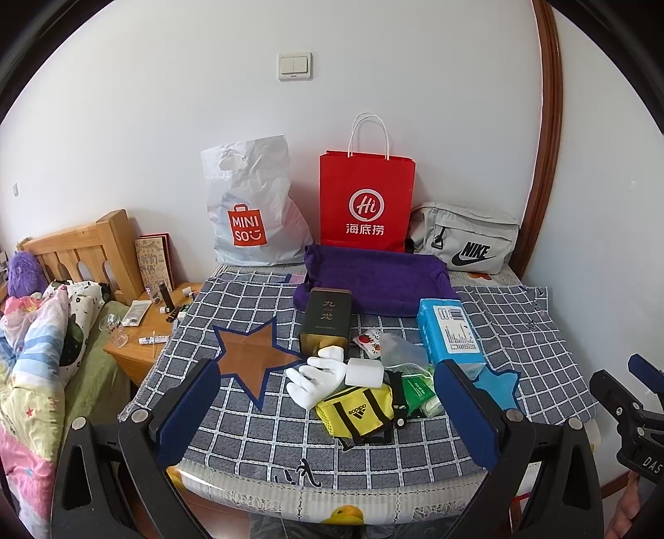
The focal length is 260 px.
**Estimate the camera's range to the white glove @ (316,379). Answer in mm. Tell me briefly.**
The camera is separated from the white glove @ (316,379) by 357 mm.

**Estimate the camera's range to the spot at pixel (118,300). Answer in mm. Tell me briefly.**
The camera is separated from the spot at pixel (118,300) by 846 mm.

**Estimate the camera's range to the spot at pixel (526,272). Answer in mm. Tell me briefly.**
The camera is separated from the spot at pixel (526,272) by 734 mm.

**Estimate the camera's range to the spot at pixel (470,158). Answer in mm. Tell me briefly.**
The camera is separated from the spot at pixel (470,158) by 604 mm.

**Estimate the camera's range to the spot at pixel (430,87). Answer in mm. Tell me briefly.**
The camera is separated from the spot at pixel (430,87) by 492 mm.

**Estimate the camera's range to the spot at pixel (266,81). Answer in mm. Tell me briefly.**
The camera is separated from the spot at pixel (266,81) by 500 mm.

